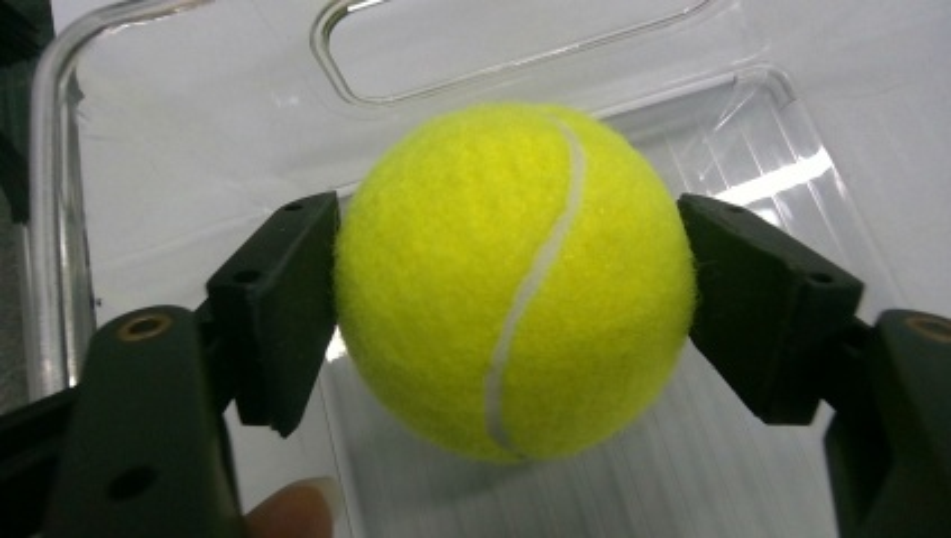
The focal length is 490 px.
**Question:** Is the yellow tennis ball at [516, 292]'s width under 34 mm?
**Answer:** no

